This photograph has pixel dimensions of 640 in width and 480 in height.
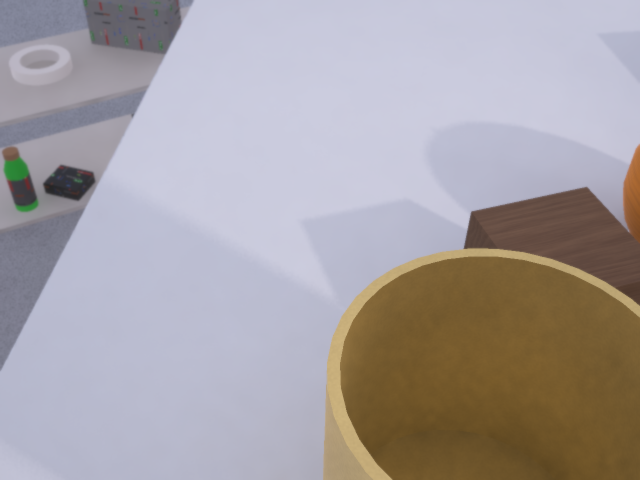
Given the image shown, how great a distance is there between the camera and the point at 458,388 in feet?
0.80

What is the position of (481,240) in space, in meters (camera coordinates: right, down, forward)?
(0.057, 0.000, 0.271)

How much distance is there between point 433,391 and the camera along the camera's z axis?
0.24 meters

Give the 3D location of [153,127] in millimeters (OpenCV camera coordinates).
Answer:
(-86, -58, 393)

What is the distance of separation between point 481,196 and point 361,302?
0.18m

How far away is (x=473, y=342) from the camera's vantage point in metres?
0.23

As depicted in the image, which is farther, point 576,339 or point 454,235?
point 454,235

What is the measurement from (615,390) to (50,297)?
0.700 feet

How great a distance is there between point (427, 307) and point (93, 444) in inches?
4.94

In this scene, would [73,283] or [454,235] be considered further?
[454,235]

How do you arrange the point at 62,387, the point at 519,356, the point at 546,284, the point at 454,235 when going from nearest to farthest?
the point at 546,284 < the point at 519,356 < the point at 62,387 < the point at 454,235

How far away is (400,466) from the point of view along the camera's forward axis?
24.8 centimetres

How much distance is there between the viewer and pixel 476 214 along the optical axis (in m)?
0.27

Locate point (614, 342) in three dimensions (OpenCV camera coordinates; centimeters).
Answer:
(7.7, 2.7, 19.9)

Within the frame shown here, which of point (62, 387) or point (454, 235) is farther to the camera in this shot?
point (454, 235)

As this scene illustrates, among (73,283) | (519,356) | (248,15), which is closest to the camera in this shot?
(519,356)

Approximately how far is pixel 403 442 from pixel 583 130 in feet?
0.72

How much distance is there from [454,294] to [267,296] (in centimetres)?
11.2

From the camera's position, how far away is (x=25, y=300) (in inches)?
54.69

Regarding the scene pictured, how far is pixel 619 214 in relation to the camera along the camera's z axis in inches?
13.72

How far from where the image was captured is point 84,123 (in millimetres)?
1805

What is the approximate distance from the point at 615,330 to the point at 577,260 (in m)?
0.06

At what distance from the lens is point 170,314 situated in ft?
0.98
